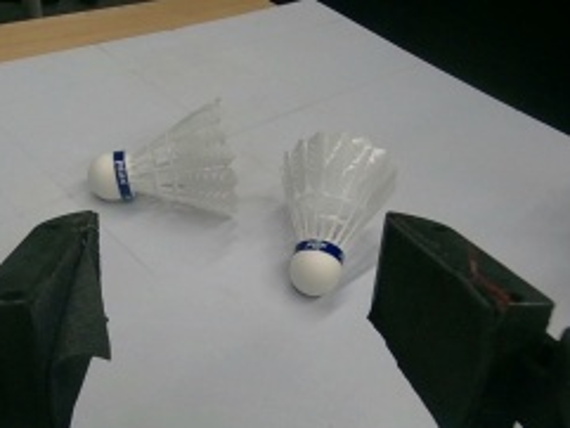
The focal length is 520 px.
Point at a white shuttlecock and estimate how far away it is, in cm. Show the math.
Position in the image: (339, 171)
Edge pixels: (338, 133), (338, 282)
Size in the image = 282 − 133 = 149 px
Physical size ≈ 7.7 cm
Depth = focal length × physical size / size in the image = 520 × 7.7 / 149 = 26.9 cm
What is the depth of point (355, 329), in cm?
25.4
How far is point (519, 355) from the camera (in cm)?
7.7
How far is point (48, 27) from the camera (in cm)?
45.0
